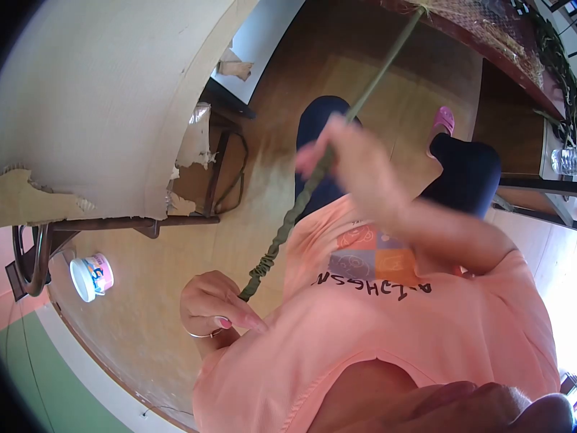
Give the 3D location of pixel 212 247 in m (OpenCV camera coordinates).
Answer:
(-0.355, 0.145, 0.984)

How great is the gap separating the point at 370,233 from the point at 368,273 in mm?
59

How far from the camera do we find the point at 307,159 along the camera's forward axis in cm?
22.4

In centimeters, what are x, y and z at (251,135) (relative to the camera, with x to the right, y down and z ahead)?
(-15.4, -33.0, 85.7)

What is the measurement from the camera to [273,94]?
2.653 ft

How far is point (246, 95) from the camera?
2.182 ft

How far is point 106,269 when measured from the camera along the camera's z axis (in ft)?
3.987

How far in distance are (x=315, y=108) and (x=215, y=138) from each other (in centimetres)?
47.9

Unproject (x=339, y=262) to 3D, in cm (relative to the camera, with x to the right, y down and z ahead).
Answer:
(6.8, 6.3, 28.9)

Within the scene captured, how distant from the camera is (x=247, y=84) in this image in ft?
2.096

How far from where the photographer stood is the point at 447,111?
669 mm

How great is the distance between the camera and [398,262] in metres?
0.258

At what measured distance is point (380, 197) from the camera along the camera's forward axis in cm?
19.1

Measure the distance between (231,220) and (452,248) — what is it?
0.870 meters

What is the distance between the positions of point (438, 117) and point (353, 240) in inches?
29.38

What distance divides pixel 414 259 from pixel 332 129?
0.192 metres

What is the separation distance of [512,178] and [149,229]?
1094mm

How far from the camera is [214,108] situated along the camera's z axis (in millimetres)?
726
